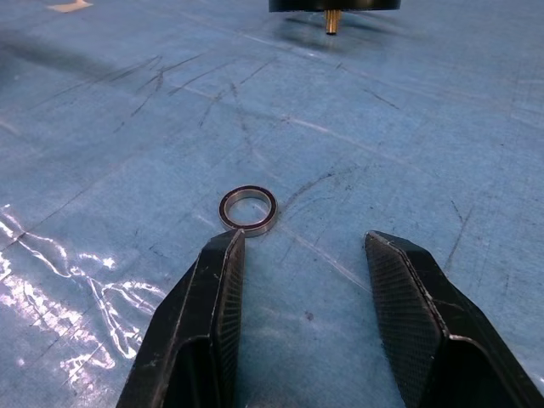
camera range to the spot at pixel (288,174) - 13.4 cm.
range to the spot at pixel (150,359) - 6.0 cm.
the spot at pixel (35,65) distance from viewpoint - 19.9 cm.
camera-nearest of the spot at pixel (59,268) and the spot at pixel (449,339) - The spot at pixel (449,339).
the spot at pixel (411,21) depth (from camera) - 24.6 cm.
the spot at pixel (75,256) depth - 11.0 cm.
